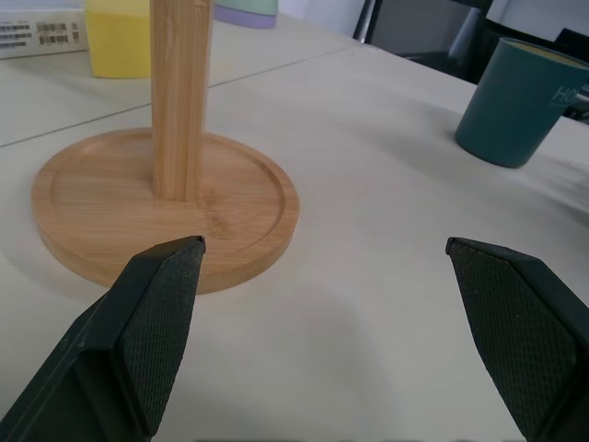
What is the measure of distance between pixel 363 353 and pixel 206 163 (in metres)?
0.131

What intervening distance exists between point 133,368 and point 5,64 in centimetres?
31.3

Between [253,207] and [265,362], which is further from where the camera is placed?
[253,207]

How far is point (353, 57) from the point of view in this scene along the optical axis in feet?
1.793

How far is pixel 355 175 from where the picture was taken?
10.00 inches

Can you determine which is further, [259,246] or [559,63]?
[559,63]

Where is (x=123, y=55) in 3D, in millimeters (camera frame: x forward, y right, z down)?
(287, -136, -134)

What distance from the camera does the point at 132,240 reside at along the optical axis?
5.80 inches

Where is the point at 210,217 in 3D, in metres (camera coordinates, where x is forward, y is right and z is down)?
(0.169, -0.039, -0.002)

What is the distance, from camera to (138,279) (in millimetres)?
70

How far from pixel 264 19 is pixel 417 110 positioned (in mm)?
298

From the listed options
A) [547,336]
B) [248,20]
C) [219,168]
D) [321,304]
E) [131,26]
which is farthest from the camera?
[248,20]

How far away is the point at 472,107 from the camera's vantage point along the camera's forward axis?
0.339 meters

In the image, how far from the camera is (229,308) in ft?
0.476

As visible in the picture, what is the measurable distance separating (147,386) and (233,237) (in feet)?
0.327

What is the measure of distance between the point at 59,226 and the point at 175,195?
4.9cm

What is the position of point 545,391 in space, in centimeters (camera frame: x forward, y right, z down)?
(6.4, 4.5, 3.0)

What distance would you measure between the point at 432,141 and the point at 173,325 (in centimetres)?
32.6

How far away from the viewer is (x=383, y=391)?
0.128 m

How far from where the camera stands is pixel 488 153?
0.335 m

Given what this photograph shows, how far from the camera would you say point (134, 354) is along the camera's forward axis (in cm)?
6.1

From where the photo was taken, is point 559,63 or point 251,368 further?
point 559,63

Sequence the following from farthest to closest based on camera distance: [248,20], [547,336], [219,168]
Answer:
[248,20], [219,168], [547,336]
